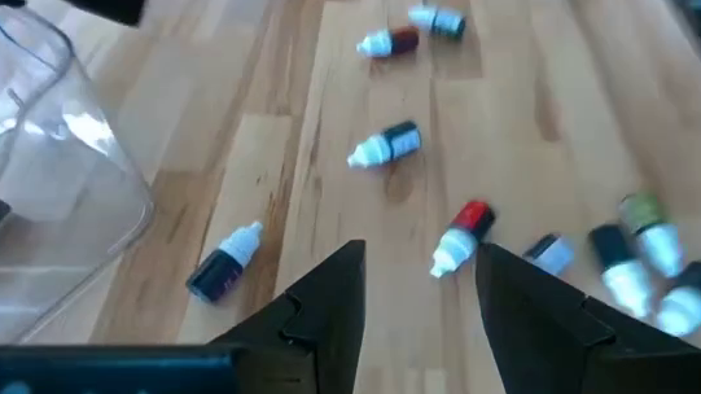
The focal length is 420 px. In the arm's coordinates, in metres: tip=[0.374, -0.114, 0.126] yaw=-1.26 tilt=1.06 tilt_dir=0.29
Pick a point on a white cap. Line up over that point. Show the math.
White cap: pixel (241, 243)
Where the gripper would land: (403, 389)
Error right in the picture ≈ -0.087 m
Error up in the picture ≈ 0.067 m
Picture right, in the arm's axes = (cos(yaw), sin(yaw)) = (cos(-1.26), sin(-1.26)) = (0.306, -0.952)
Picture up, in the arm's axes = (-sin(yaw), cos(yaw)) = (0.952, 0.306)
Move = error right * picture right + error up * picture up = -0.087 * (0.306, -0.952) + 0.067 * (0.952, 0.306) = (0.037, 0.103) m
New position = tip + move = (0.374, -0.114) + (0.037, 0.103) = (0.411, -0.011) m
Length of the move = sqrt(0.037^2 + 0.103^2) = 0.109 m
Lined up before moving (within 0.02 m)? 0.109 >= 0.02, so no
